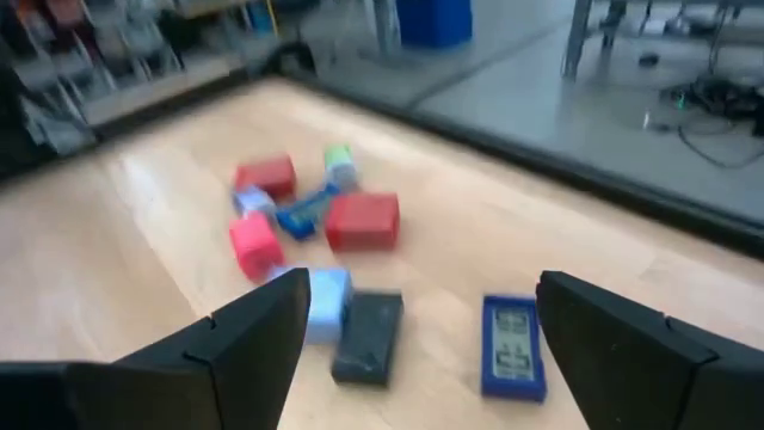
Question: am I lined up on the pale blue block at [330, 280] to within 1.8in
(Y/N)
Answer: N

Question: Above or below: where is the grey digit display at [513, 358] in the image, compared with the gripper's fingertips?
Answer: below

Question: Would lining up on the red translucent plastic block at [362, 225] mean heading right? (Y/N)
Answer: N

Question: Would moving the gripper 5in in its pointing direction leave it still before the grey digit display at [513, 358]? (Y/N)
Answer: N

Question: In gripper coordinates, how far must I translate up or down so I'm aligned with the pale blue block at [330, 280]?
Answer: 3.2in down

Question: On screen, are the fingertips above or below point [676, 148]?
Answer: below

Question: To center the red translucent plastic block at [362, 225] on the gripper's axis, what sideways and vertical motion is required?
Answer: 1.1in to the left, 2.4in down

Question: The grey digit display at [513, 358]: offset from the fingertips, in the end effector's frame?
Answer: 2.5in to the right, 4.0in down, 3.3in forward

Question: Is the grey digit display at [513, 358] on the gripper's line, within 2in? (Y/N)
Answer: N

